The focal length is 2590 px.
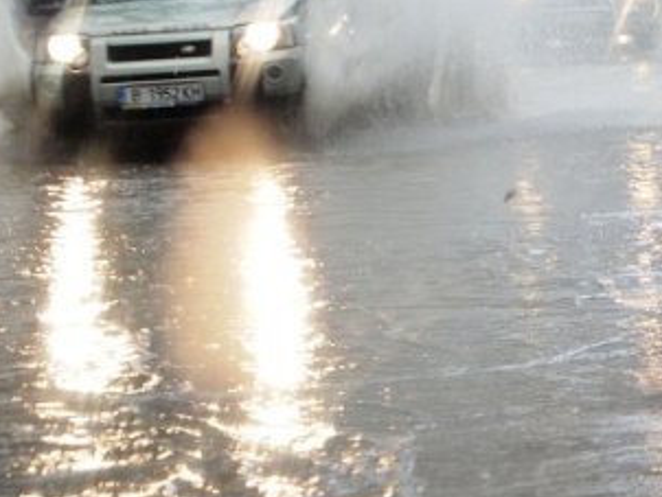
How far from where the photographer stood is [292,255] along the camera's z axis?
11.8 metres

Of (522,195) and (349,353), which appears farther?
(522,195)

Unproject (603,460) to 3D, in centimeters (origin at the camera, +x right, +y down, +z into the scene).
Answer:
(73, 57, 689)

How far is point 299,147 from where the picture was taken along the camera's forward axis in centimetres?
1867

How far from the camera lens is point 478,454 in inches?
276

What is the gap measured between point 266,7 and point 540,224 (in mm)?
6462

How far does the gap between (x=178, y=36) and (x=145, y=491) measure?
38.9ft

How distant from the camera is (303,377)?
839 centimetres

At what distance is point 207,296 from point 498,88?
12938 mm

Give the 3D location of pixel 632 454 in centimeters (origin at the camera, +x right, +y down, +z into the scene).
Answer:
(81, 55, 696)

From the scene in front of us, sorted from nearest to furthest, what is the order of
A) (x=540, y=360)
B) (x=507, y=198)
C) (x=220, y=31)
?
(x=540, y=360), (x=507, y=198), (x=220, y=31)

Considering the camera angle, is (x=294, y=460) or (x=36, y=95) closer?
(x=294, y=460)

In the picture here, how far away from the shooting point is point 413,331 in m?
9.28

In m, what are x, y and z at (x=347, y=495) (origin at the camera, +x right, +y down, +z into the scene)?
(0.04, 0.62, 6.52)

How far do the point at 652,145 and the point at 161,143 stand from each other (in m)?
4.01

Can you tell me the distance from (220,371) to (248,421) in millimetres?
963

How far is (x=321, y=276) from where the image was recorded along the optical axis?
10.9 meters

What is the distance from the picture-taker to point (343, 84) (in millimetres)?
20122

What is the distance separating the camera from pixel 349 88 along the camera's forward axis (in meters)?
20.3

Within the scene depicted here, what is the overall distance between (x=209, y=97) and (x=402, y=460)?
11626mm

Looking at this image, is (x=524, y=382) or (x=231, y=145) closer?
(x=524, y=382)

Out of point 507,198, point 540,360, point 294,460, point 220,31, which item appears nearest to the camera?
point 294,460

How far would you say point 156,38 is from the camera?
18344mm
